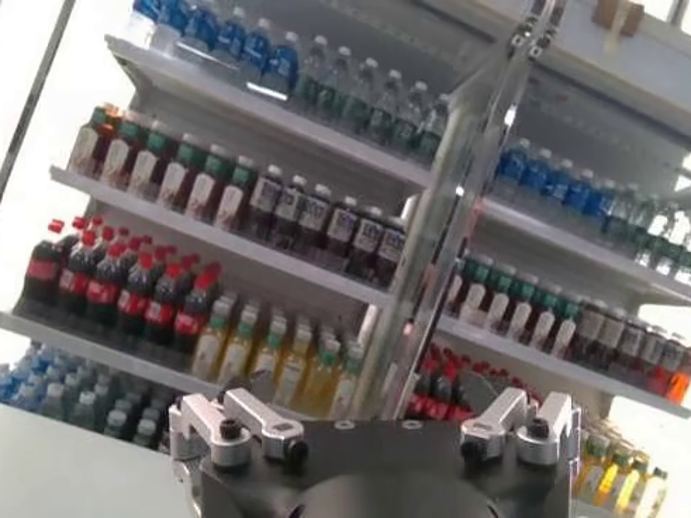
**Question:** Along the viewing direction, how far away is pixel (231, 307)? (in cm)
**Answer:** That's 116.7 centimeters.

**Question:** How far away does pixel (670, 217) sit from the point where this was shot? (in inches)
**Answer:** Roughly 56.8 inches from the viewpoint.

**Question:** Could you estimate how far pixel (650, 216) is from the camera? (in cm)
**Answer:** Somewhere near 140.1 centimeters.

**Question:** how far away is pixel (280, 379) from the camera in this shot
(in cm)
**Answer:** That's 116.3 centimeters.

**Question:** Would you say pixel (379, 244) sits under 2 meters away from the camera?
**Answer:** Yes.

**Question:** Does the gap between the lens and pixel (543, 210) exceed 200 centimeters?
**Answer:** No.

